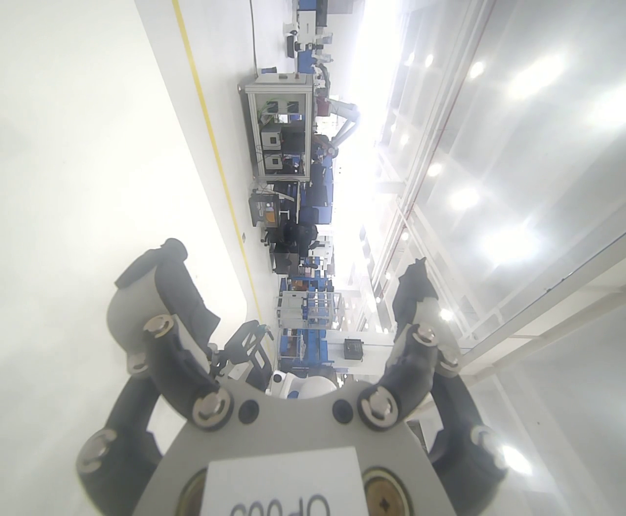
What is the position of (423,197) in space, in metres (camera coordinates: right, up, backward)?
(3.155, 1.524, -5.607)

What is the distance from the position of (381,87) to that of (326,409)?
25.553 ft

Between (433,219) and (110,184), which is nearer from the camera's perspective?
(110,184)

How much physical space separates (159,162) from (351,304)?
710.8 centimetres

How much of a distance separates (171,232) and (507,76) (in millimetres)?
5464

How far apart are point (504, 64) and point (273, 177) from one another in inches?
164.85

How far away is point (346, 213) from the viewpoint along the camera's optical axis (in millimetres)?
6501

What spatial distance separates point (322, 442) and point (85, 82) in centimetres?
39.6

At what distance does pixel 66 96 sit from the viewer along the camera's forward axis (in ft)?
0.75

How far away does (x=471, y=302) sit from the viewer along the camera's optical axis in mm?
4340

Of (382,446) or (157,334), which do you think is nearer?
(382,446)

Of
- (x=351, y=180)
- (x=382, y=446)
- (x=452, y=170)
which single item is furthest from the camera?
(x=351, y=180)

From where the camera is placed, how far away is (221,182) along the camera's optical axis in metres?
2.21

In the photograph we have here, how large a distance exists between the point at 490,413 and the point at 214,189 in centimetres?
605.8

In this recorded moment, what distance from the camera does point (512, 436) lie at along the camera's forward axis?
3.68 meters

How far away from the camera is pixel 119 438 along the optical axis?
0.07 metres

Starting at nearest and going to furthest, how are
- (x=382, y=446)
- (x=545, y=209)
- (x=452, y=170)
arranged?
(x=382, y=446)
(x=545, y=209)
(x=452, y=170)

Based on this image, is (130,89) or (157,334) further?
(130,89)

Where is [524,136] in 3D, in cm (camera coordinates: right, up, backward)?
(332.2, 178.2, -324.4)

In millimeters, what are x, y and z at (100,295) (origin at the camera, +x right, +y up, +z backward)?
(-249, -48, -271)

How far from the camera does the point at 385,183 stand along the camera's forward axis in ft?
20.42

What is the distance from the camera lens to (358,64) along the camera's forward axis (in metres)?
5.60

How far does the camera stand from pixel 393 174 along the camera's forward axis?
633.5 centimetres
